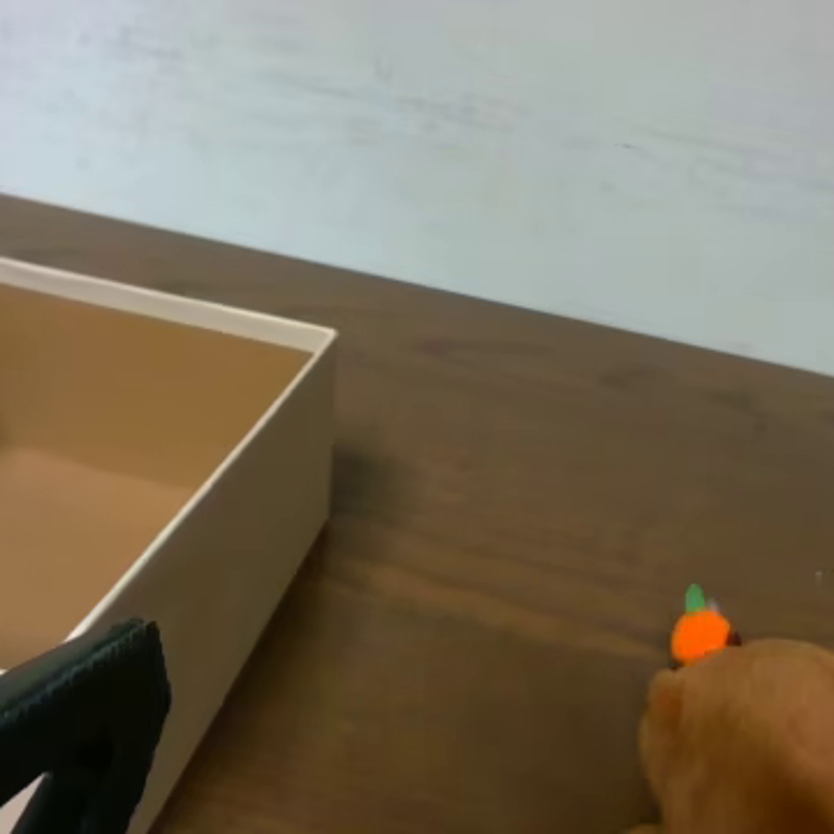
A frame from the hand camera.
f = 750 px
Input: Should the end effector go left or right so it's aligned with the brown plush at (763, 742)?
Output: right
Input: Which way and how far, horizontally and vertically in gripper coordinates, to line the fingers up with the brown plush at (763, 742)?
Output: right 0.069 metres / down 0.097 metres
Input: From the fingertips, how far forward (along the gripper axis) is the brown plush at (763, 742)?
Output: approximately 0.079 metres
